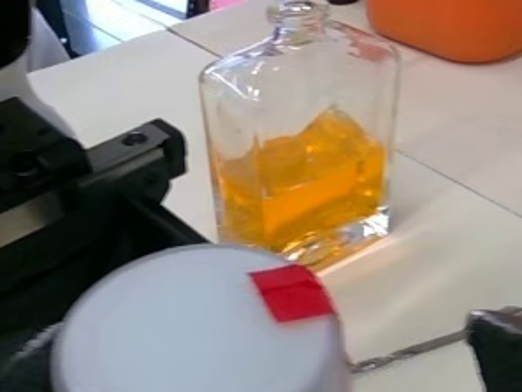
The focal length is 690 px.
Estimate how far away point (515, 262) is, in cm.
38.5
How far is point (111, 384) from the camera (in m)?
0.079
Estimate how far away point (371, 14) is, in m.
0.621
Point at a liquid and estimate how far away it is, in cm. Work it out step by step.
Pixel: (301, 197)
Edges: (223, 230), (386, 162)
Span in pixels = sqrt((386 - 223)^2 + (230 - 162)^2) = 177 px
Actual span ≈ 9.9 cm
Depth = focal length * actual span / span in pixels = 690 * 9.9 / 177 = 38.6 cm
